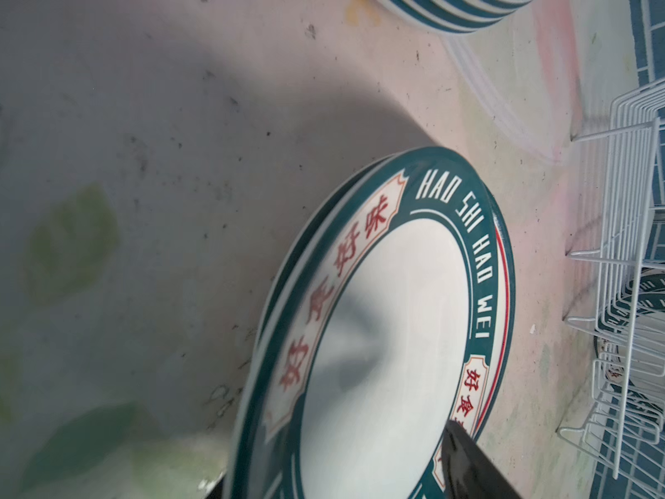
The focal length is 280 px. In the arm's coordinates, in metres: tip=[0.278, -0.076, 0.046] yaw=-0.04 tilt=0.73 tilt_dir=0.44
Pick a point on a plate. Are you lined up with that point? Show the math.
Plate: pixel (395, 352)
Going straight down, the gripper lands at: (301, 384)
Error right in the image ≈ 0.046 m
Error up in the image ≈ 0.006 m
Image right, in the arm's axes = (cos(yaw), sin(yaw)) = (cos(-0.04), sin(-0.04)) = (0.999, -0.040)
Image up, in the arm's axes = (-sin(yaw), cos(yaw)) = (0.040, 0.999)
Move = error right * image right + error up * image up = 0.046 * (0.999, -0.040) + 0.006 * (0.040, 0.999) = (0.046, 0.004) m
New position = tip + move = (0.278, -0.076) + (0.046, 0.004) = (0.324, -0.072) m
Length of the move = sqrt(0.046^2 + 0.004^2) = 0.046 m
Lined up (within 0.02 m)? 0.046 >= 0.02, so no
